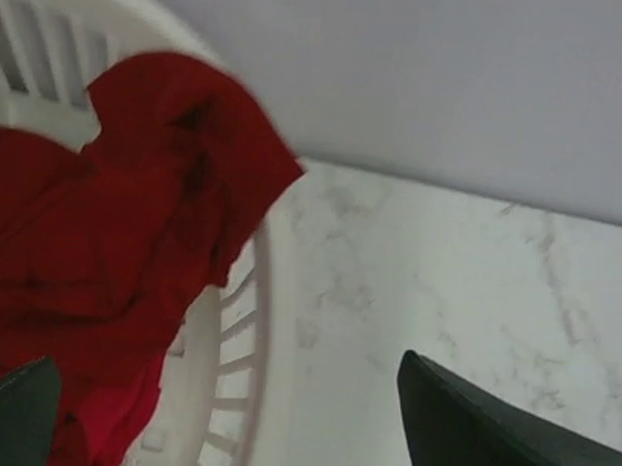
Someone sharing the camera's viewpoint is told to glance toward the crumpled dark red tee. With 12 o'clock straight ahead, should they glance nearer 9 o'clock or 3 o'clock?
9 o'clock
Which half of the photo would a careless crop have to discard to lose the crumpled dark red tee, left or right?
left
